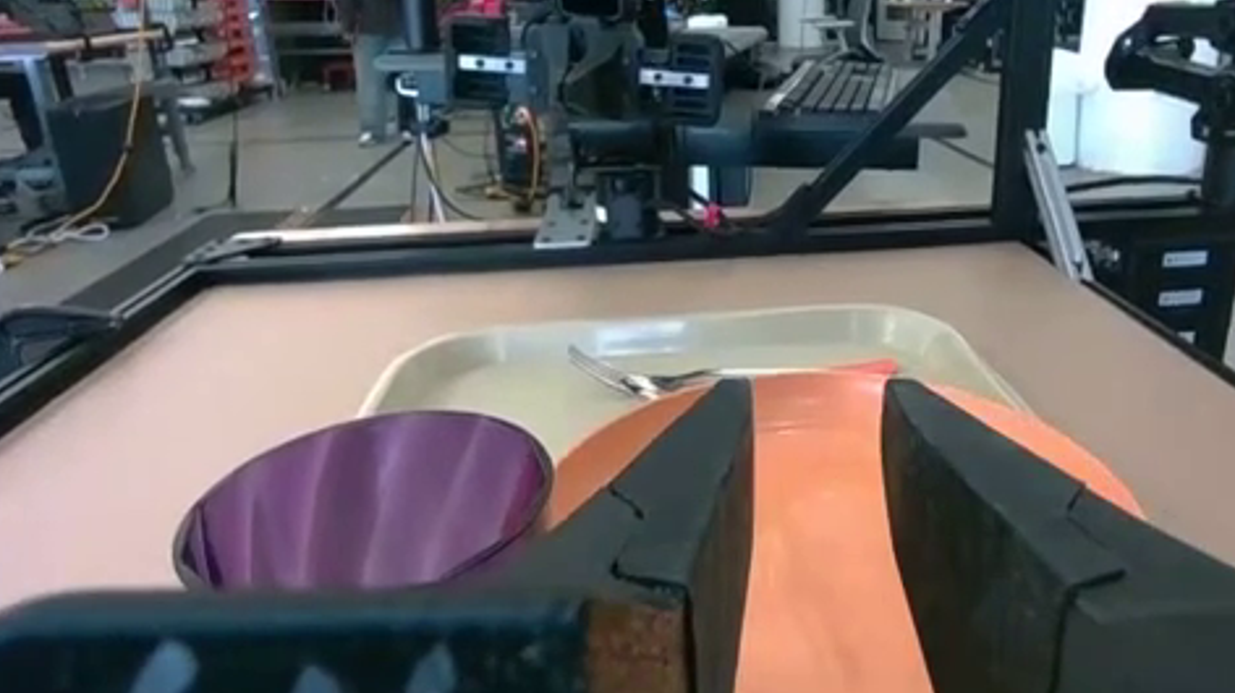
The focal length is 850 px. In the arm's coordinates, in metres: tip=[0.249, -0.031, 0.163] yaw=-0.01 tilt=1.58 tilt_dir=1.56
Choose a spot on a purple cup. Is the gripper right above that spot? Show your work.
Purple cup: at (396, 498)
Where the gripper would land: below the picture
Gap right in the picture ~ -0.111 m
Gap up in the picture ~ 0.111 m
Picture right, in the arm's axes = (cos(yaw), sin(yaw)) = (cos(-0.01), sin(-0.01)) = (1.000, -0.010)
Picture up, in the arm's axes = (-sin(yaw), cos(yaw)) = (0.010, 1.000)
Move = gap right * picture right + gap up * picture up = -0.111 * (1.000, -0.010) + 0.111 * (0.010, 1.000) = (-0.110, 0.112) m
Target = tip + move = (0.249, -0.031) + (-0.110, 0.112) = (0.139, 0.081) m
Distance to move = sqrt((-0.110)**2 + 0.112**2) = 0.157 m
Lined up (within 0.02 m)? 0.157 >= 0.02, so no
